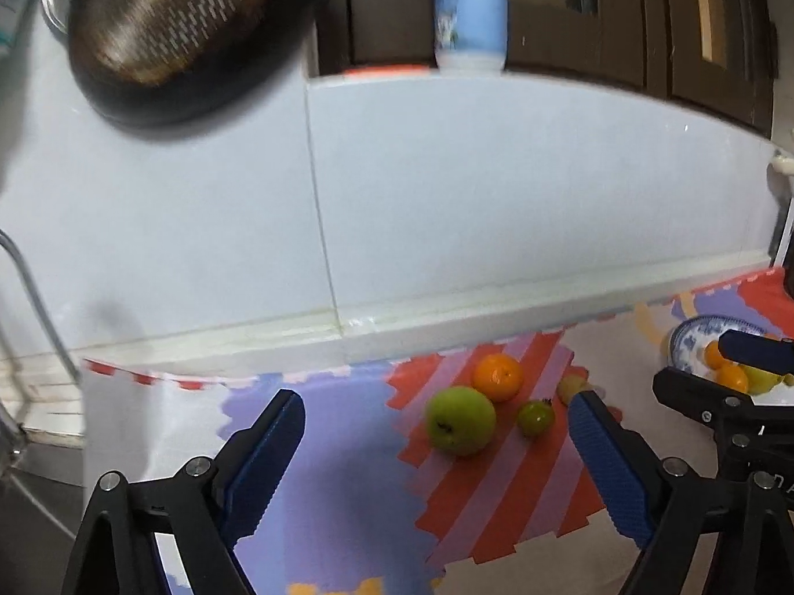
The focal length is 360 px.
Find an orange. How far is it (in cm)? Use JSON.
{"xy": [496, 377], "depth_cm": 26.7}
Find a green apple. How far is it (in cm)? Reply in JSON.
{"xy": [461, 419], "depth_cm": 22.1}
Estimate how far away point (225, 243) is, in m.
0.24
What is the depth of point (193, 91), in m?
0.16
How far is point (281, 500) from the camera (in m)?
0.20
